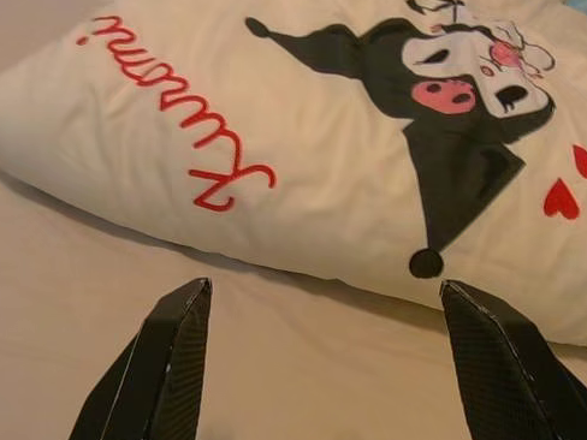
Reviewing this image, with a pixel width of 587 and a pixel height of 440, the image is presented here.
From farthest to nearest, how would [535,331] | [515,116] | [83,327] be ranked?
[515,116] → [83,327] → [535,331]

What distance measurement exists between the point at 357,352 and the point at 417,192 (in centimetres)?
9.3

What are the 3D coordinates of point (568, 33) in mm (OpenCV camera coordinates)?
(377, -256, 678)

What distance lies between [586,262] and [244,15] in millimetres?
271

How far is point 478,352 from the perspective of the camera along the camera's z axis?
3.68 inches

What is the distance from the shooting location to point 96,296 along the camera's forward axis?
258 mm

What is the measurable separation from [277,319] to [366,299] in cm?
5.7

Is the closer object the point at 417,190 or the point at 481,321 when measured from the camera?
the point at 481,321

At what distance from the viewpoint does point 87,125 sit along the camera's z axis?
0.273 meters

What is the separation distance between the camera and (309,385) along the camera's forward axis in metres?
0.239

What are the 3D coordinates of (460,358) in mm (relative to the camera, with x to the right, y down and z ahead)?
(36, 30, 105)

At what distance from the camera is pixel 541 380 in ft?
0.245

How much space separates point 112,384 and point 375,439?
0.180 m

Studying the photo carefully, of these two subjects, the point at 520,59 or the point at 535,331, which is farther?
the point at 520,59

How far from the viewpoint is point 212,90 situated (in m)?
0.285

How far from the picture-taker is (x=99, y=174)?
0.909 ft

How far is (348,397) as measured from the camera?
0.237 m

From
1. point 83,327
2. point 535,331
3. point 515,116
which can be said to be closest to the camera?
point 535,331

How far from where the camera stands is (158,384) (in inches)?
2.90

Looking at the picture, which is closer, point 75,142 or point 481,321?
point 481,321

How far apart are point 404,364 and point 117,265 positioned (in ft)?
0.549

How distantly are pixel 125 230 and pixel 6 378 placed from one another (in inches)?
4.19

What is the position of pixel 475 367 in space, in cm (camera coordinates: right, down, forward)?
(3.5, 2.9, 9.4)
